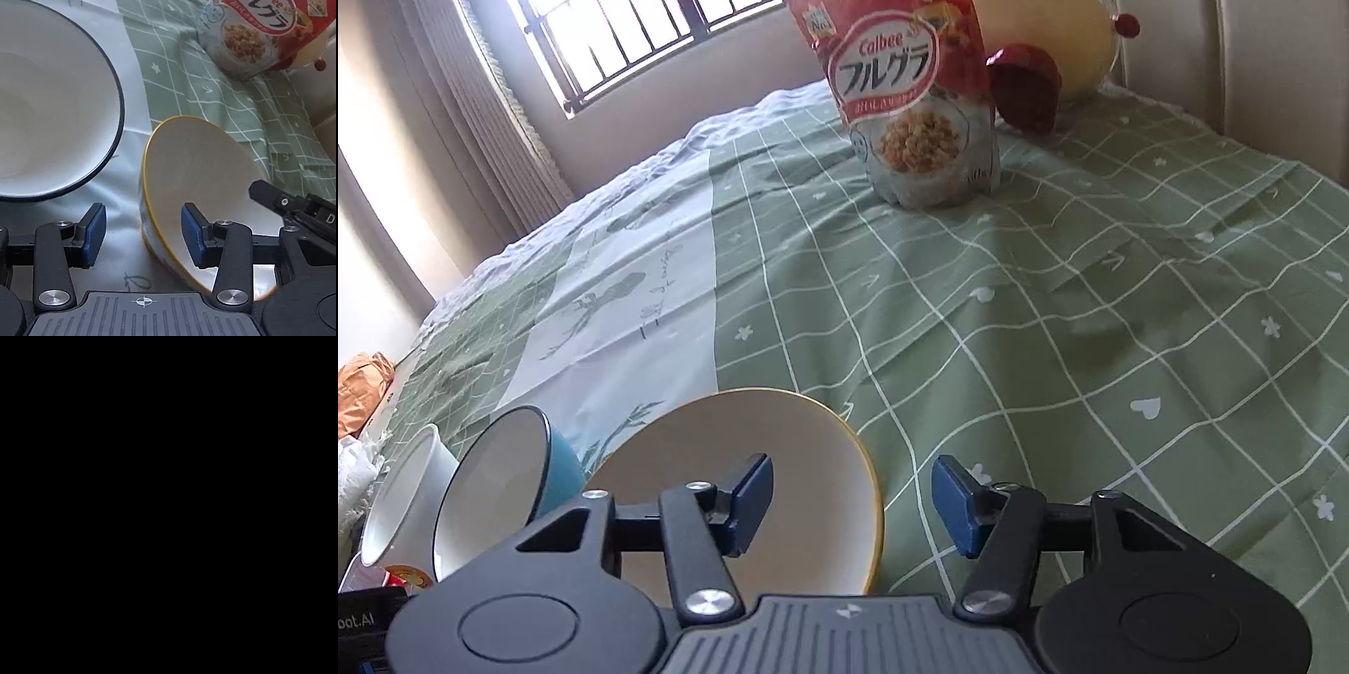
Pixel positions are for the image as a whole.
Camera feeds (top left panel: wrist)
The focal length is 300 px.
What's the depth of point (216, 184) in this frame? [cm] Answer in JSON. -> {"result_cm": 20.0}
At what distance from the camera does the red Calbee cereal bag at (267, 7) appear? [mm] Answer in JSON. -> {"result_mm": 444}
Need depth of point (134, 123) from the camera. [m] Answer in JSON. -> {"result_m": 0.279}
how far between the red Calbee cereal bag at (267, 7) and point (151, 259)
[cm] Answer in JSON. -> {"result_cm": 44.6}
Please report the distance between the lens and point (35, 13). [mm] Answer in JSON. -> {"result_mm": 171}
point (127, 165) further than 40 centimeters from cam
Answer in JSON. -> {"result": false}
